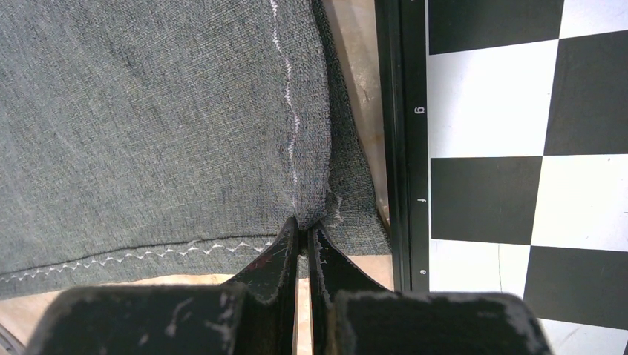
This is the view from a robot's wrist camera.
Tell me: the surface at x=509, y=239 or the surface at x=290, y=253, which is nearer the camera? That's the surface at x=290, y=253.
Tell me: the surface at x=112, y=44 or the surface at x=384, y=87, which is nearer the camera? That's the surface at x=384, y=87.
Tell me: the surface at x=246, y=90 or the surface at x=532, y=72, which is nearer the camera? That's the surface at x=532, y=72.
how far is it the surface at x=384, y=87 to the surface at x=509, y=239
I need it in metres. It's about 0.074 meters.
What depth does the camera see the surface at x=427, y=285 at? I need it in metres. About 0.142 meters from the camera.
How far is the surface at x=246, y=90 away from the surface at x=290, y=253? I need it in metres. About 0.086 meters.
